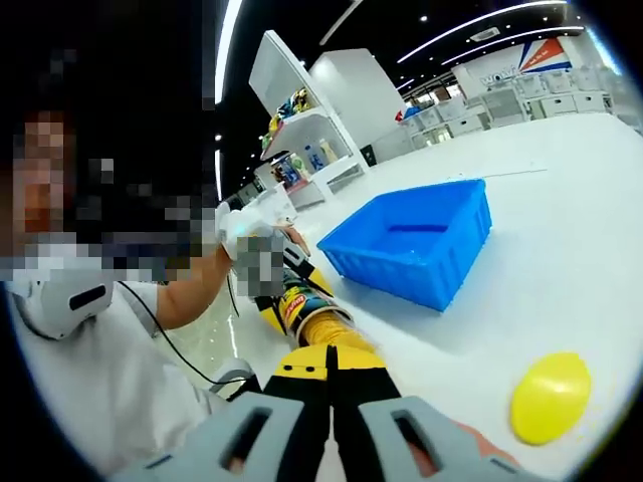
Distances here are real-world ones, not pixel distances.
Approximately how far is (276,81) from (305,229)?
4.195 feet

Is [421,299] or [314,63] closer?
[421,299]

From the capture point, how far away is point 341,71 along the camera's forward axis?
2259mm

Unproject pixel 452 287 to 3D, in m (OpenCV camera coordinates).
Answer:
(0.123, 0.046, 0.189)

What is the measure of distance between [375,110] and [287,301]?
299.5 centimetres

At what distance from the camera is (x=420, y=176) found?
24.51 inches

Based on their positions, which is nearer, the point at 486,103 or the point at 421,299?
the point at 421,299

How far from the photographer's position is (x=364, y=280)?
0.994 ft

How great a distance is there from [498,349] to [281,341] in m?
0.285

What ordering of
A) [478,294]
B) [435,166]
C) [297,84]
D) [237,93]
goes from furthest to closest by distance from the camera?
1. [237,93]
2. [297,84]
3. [435,166]
4. [478,294]

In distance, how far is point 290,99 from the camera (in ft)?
3.614

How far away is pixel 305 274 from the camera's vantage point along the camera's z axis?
12.23 inches

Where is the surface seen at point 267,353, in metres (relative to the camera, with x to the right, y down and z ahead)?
(-0.099, 0.172, 0.283)

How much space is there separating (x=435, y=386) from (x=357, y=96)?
305.1 centimetres

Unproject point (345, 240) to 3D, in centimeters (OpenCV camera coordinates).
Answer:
(2.2, -0.3, 37.0)

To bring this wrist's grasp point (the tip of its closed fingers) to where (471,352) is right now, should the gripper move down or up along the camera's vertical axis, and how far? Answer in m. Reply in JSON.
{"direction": "down", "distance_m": 0.038}

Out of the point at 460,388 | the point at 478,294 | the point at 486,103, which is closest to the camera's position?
the point at 460,388

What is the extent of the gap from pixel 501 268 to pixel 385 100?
10.748 feet

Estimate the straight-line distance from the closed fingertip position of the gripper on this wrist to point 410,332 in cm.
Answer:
10.2

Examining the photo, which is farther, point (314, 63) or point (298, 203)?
point (314, 63)

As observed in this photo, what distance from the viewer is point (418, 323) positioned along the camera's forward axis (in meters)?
0.197

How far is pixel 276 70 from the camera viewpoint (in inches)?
44.89

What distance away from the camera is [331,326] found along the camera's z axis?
0.183 meters

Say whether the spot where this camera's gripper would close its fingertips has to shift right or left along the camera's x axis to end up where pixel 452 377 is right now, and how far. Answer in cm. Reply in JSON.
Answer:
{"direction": "right", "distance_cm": 8.6}

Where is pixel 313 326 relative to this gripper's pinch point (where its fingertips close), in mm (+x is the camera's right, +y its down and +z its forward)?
(-29, 25, 63)

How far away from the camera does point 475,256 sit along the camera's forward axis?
0.215 metres

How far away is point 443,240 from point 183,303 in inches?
17.42
